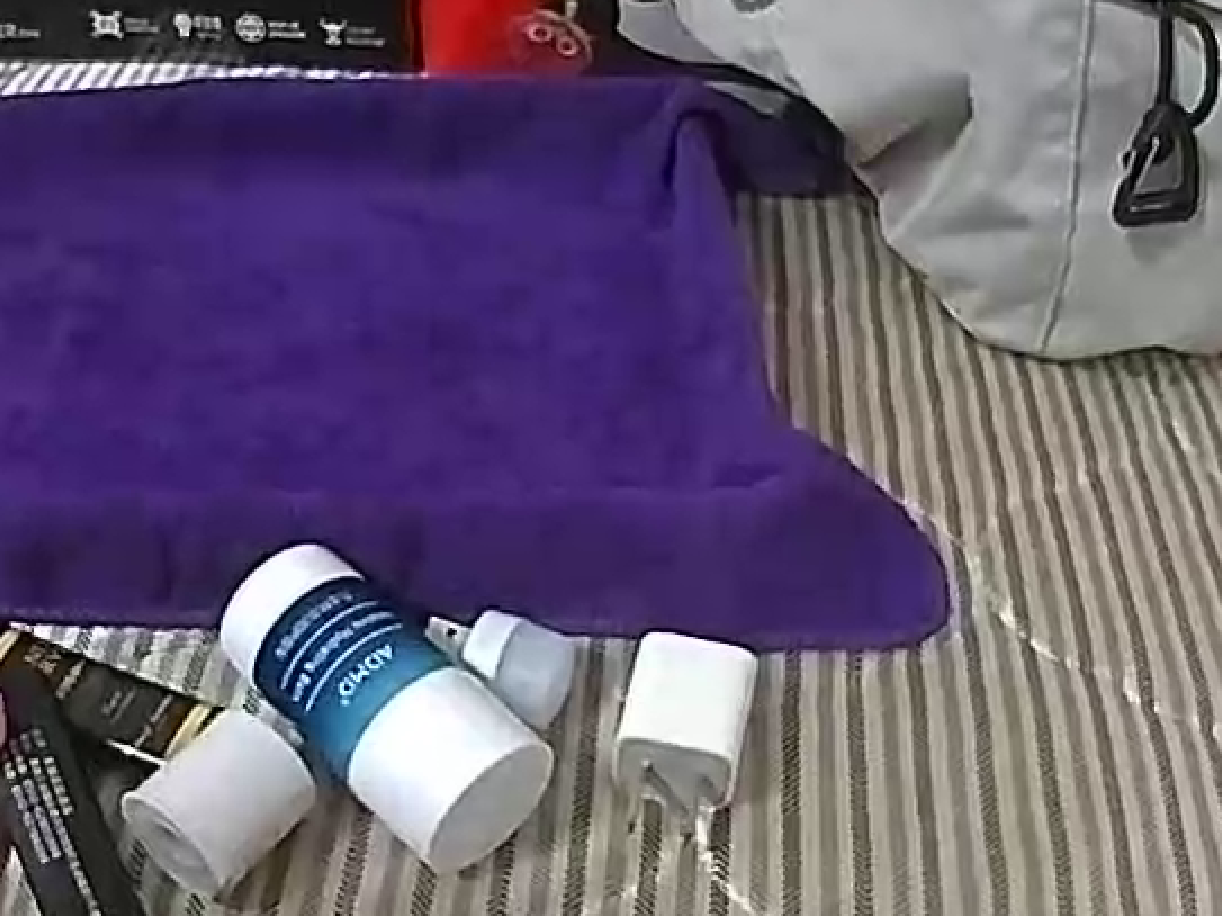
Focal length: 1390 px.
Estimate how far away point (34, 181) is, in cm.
45.7
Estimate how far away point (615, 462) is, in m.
0.38
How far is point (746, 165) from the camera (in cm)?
46.9
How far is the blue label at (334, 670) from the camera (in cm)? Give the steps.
Real span ≈ 3.3 cm
Edges: (291, 718), (393, 607)
Span in pixels = √((393 − 291)² + (718 − 607)²) = 151 px
Distance from the camera = focal length × real span / span in pixels = 1390 × 3.3 / 151 = 30.4 cm
